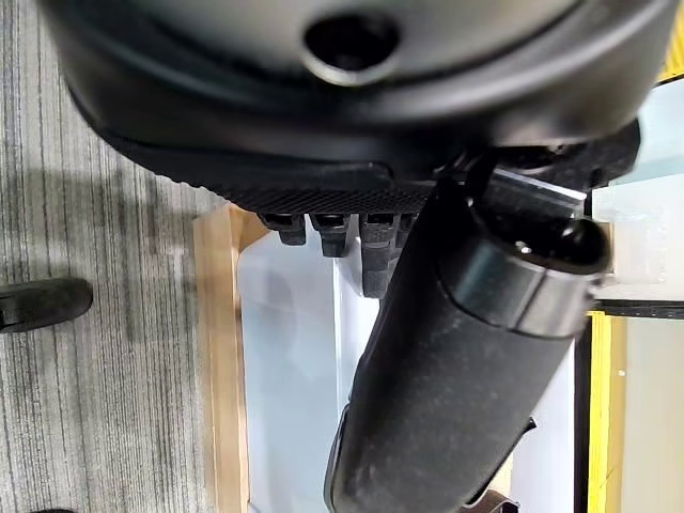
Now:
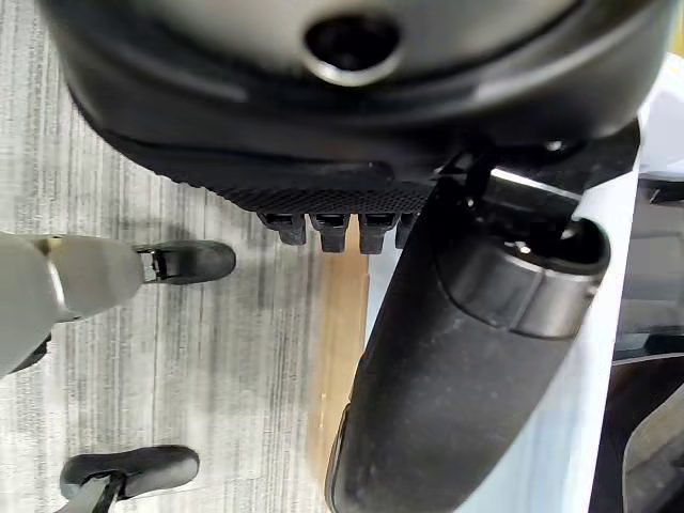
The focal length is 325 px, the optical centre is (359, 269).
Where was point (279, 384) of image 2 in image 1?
[164, 418]
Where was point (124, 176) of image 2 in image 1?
out of view
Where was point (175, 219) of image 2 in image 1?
[9, 258]
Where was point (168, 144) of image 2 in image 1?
on the gripper
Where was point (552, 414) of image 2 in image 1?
hidden
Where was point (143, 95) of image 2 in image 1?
on the gripper
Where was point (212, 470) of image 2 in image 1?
out of view
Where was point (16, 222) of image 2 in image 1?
out of view
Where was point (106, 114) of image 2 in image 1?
on the gripper
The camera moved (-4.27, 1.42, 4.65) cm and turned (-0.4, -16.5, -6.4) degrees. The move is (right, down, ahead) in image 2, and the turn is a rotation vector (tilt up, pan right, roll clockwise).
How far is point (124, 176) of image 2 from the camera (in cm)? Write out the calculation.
Same point in image 1: out of view, so can't triangulate
Estimated depth ≈ 49.4 cm
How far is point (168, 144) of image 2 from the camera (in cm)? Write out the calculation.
Same point in image 1: it moves with the camera, so can't triangulate
Estimated depth ≈ 5.9 cm
